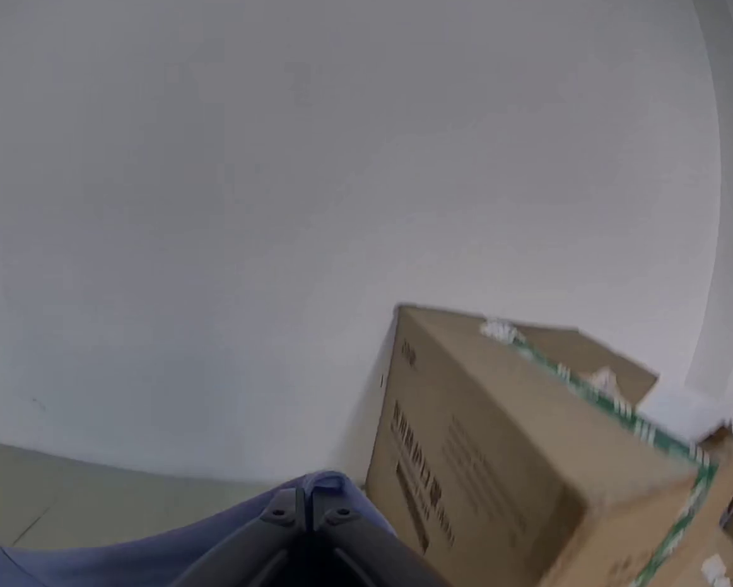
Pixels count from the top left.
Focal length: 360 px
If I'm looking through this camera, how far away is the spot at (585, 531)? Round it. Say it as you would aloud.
twenty-three centimetres

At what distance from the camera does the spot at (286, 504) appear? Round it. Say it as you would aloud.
nine centimetres

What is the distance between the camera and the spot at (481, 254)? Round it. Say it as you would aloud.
eighty-three centimetres

